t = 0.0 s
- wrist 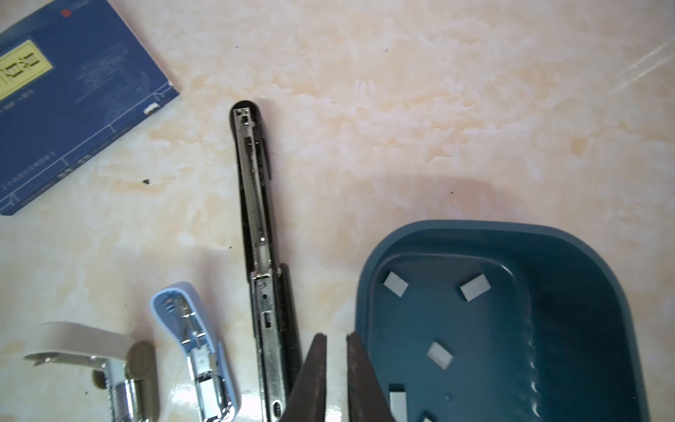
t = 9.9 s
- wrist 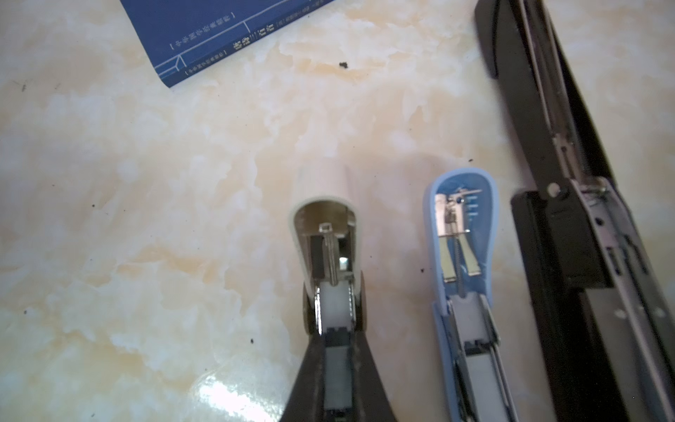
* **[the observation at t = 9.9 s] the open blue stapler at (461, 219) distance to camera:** 11 centimeters.
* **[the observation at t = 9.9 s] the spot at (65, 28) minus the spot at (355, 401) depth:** 13 centimeters.
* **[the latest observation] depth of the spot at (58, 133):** 16 centimeters.
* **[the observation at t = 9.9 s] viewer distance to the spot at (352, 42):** 17 centimeters.
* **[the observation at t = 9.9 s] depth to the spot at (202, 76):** 17 centimeters.
